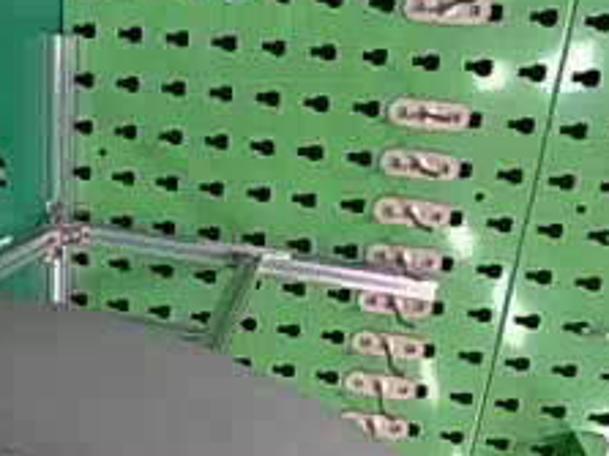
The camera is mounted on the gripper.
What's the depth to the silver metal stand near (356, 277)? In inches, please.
24.5 inches
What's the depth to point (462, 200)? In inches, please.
24.5 inches
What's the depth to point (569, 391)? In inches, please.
26.1 inches
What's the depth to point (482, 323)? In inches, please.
25.6 inches
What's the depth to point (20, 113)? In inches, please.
21.3 inches
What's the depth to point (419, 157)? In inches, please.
24.2 inches
